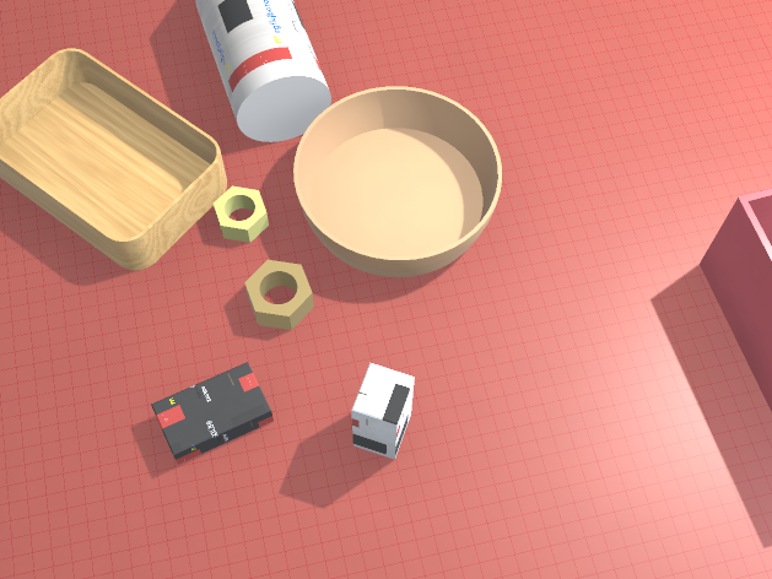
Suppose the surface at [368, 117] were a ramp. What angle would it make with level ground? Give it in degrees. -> approximately 76 deg
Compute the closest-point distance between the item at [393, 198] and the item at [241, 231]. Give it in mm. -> approximately 23 millimetres
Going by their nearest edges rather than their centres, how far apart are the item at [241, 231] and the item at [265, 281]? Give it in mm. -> approximately 29 millimetres
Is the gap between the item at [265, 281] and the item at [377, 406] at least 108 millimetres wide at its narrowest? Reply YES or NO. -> NO
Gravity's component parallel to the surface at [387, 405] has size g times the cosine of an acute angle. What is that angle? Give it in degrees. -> approximately 90 deg
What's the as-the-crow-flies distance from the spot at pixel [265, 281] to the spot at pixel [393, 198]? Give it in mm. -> approximately 112 millimetres
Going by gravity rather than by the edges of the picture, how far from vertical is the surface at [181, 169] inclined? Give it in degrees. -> approximately 90 deg
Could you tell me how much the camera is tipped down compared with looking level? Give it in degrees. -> approximately 62 deg
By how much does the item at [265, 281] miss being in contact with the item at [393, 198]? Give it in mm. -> approximately 22 millimetres
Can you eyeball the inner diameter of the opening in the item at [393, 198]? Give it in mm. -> approximately 134 millimetres
